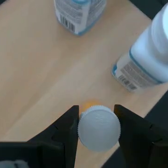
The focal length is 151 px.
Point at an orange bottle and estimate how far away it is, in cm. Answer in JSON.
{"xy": [99, 127], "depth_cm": 8.8}
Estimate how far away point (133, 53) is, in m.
0.105
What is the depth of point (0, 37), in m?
0.159
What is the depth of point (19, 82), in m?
0.152
